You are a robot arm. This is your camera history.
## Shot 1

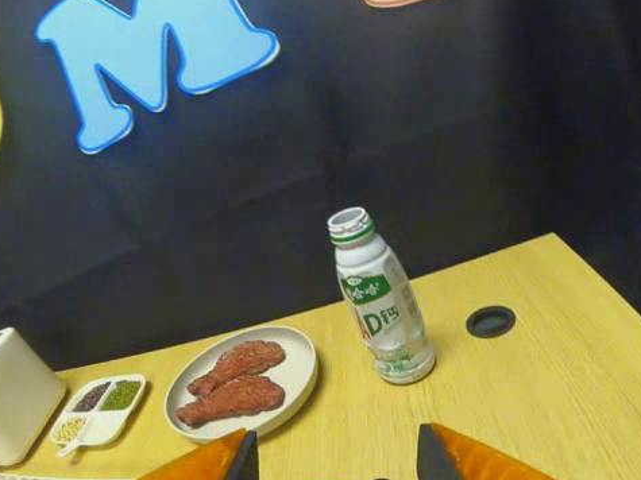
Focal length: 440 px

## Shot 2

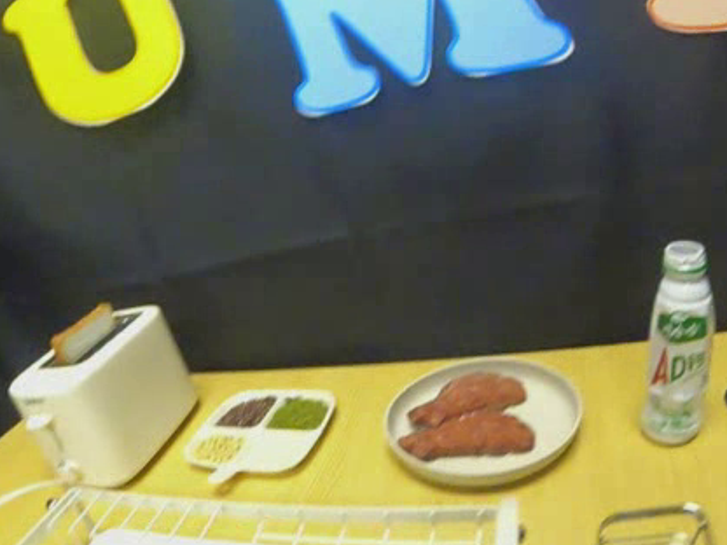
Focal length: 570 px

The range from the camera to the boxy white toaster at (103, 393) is 549 mm.
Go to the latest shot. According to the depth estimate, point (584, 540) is 373 mm from the camera.
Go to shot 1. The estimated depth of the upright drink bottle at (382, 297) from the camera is 350 mm.
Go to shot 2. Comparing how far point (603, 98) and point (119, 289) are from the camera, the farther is point (119, 289).
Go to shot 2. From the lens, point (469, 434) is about 534 mm away.
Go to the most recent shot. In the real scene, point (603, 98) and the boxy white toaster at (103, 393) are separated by 689 mm, point to point.
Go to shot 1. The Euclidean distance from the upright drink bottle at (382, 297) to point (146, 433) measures 367 mm.
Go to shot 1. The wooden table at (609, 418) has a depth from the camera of 252 mm.
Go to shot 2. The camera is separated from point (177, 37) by 689 mm.
